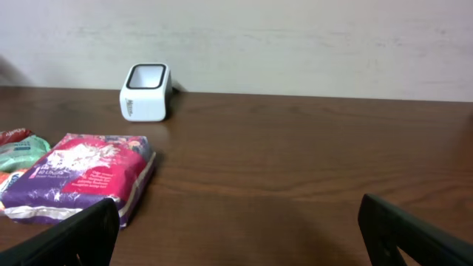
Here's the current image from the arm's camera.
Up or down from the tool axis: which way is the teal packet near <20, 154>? down
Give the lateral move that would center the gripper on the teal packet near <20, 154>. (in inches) 11.9 in left
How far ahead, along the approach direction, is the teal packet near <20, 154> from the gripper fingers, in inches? 8.5 in
